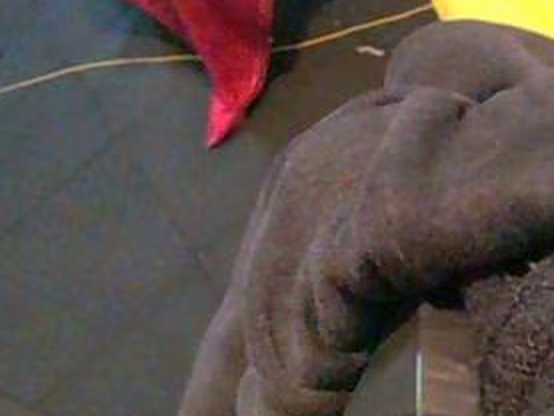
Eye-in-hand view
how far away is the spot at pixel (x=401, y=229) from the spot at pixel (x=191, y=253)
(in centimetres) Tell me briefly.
~120.0 centimetres
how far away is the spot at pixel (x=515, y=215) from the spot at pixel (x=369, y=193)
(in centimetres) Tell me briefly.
~1.8 centimetres
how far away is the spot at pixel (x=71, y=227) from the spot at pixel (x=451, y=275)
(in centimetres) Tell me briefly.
~144.9 centimetres
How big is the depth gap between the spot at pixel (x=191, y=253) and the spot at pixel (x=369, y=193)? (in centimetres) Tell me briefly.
My estimate is 118.5 centimetres.
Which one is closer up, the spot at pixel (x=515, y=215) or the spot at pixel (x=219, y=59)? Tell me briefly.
The spot at pixel (x=515, y=215) sits closer.
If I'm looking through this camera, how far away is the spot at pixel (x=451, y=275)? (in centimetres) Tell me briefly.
Approximately 9.1 centimetres.
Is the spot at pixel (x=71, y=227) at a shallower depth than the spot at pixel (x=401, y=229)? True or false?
false
